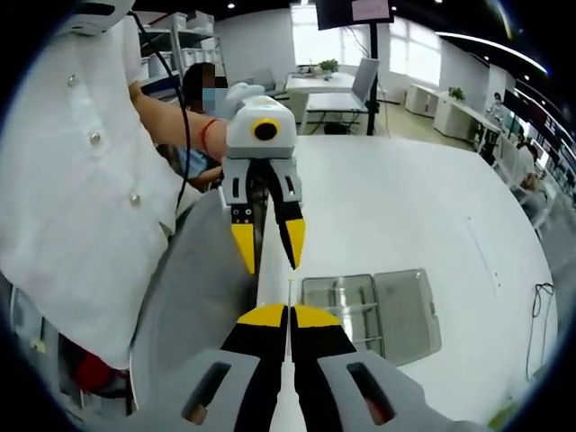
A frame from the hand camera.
estimated depth of the spot at (237, 144) (centimetres) ... 18
spatial distance the spot at (237, 144) to the spot at (306, 275) (centimetres) ... 26
direct distance the spot at (182, 255)–the spot at (427, 108) (centimetres) ... 521
farther object (the spot at (427, 108) | the spot at (306, 275)) ... spot at (427, 108)
depth at the spot at (425, 318) (centimetres) ... 23
estimated 3D distance, the spot at (247, 283) to the spot at (359, 129) (centimetres) ... 260
the spot at (182, 255) depth (centimetres) ... 24
sensor-to-spot at (359, 129) distance (centimetres) ... 228
